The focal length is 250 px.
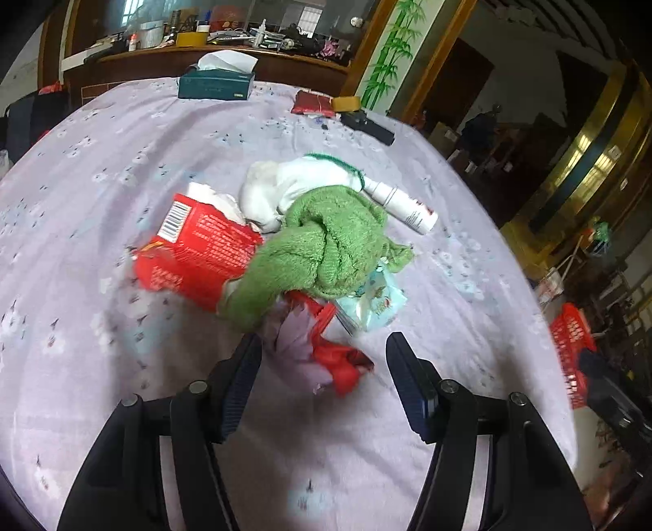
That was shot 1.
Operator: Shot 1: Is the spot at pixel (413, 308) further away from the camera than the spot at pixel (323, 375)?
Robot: Yes.
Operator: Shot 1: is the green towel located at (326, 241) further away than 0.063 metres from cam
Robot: Yes.
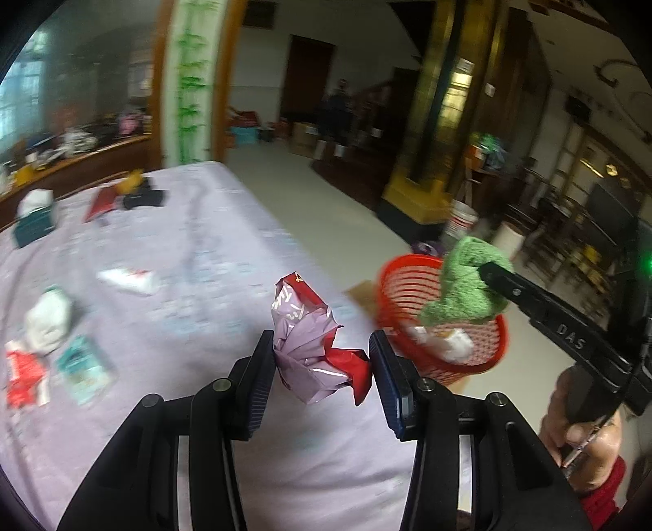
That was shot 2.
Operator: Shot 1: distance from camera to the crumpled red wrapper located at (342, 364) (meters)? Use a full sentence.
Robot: The z-distance from the camera to the crumpled red wrapper located at (342, 364) is 0.129 metres.
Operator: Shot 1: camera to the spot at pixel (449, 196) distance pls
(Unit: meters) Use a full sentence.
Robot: The distance between the lens and the spot at pixel (449, 196) is 0.379 metres.
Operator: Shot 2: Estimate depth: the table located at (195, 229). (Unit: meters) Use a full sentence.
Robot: The estimated depth of the table located at (195, 229) from the camera is 0.380 metres.
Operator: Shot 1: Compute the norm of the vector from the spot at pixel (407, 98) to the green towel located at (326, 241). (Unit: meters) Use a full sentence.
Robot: distance from the spot at pixel (407, 98) to the green towel located at (326, 241) is roughly 0.954 metres
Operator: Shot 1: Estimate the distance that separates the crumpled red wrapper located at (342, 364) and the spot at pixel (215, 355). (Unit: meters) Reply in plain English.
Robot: Straight-line distance, the crumpled red wrapper located at (342, 364) to the spot at pixel (215, 355): 0.076 metres.
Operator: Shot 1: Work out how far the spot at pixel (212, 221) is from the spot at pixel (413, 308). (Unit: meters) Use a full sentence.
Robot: The spot at pixel (212, 221) and the spot at pixel (413, 308) sit about 0.174 metres from each other.
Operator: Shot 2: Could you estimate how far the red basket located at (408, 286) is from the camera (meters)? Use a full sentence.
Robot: The photo places the red basket located at (408, 286) at a depth of 0.390 metres.
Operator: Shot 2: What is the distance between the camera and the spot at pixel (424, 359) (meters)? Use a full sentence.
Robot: In camera coordinates, the spot at pixel (424, 359) has a depth of 0.237 metres.
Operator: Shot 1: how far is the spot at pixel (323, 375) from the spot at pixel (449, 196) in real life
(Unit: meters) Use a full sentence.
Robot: Going straight from the spot at pixel (449, 196) to the spot at pixel (323, 375) covers 0.380 metres.
